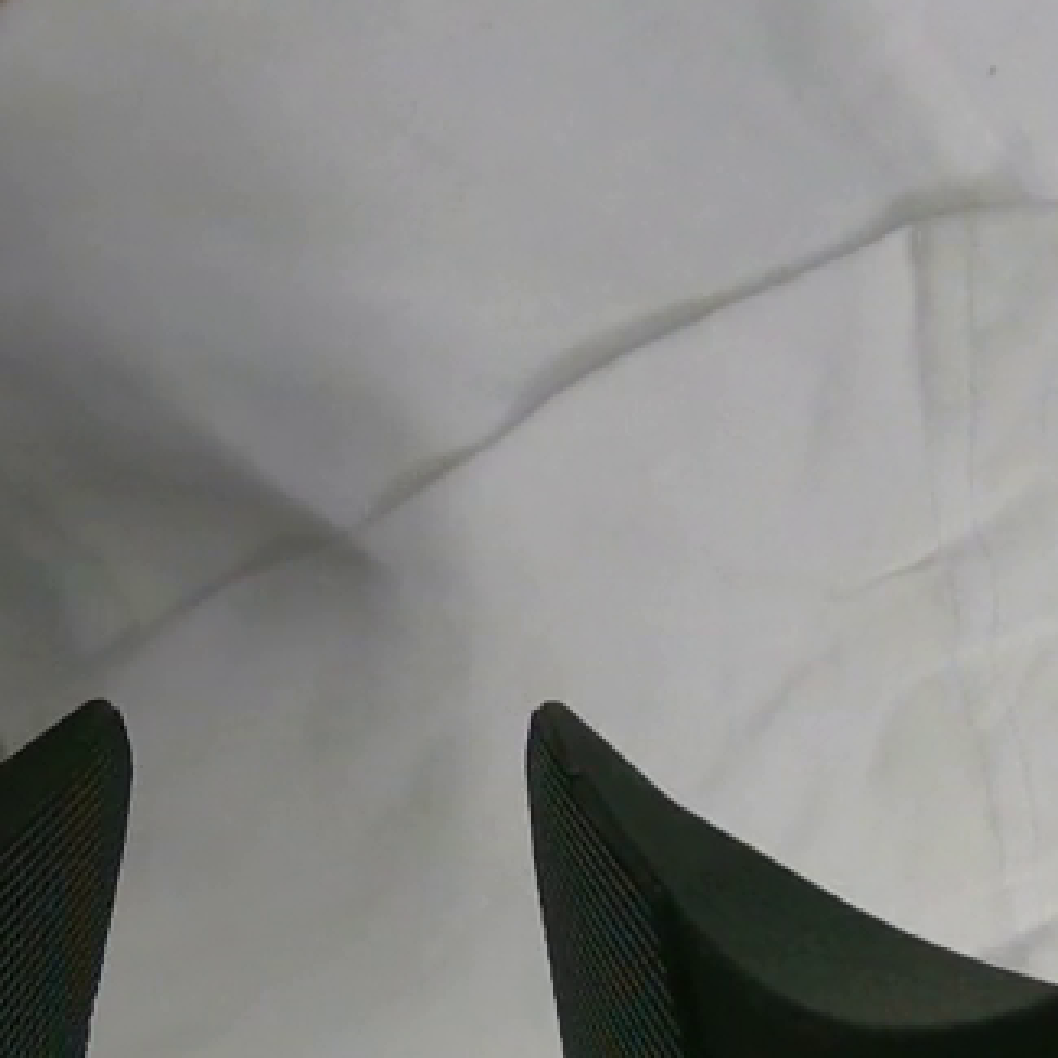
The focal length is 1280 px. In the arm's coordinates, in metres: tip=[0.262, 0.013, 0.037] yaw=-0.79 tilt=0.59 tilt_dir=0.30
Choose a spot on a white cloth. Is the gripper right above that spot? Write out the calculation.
White cloth: at (476, 278)
Spot straight below the gripper: (269, 648)
Error right in the picture: about 0.027 m
Error up in the picture: about 0.049 m
Picture right, in the arm's axes = (cos(yaw), sin(yaw)) = (cos(-0.79), sin(-0.79)) = (0.704, -0.710)
Picture up, in the arm's axes = (-sin(yaw), cos(yaw)) = (0.710, 0.704)
Move = error right * picture right + error up * picture up = 0.027 * (0.704, -0.710) + 0.049 * (0.710, 0.704) = (0.054, 0.015) m
New position = tip + move = (0.262, 0.013) + (0.054, 0.015) = (0.316, 0.028) m
Length of the move = sqrt(0.054^2 + 0.015^2) = 0.056 m
Lined up (within 0.02 m)? 0.056 >= 0.02, so no
